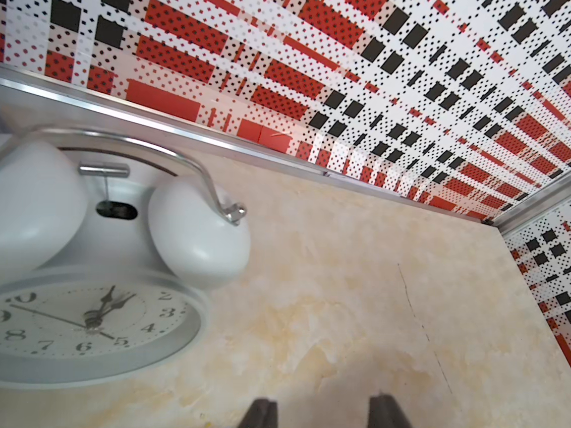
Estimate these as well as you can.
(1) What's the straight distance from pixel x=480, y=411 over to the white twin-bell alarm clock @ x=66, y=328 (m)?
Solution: 0.401 m
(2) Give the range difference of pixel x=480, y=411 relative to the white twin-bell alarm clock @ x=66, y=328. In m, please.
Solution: 0.185 m
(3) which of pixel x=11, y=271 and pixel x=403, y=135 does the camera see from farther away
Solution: pixel x=403, y=135
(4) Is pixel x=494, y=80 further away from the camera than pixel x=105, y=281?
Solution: yes
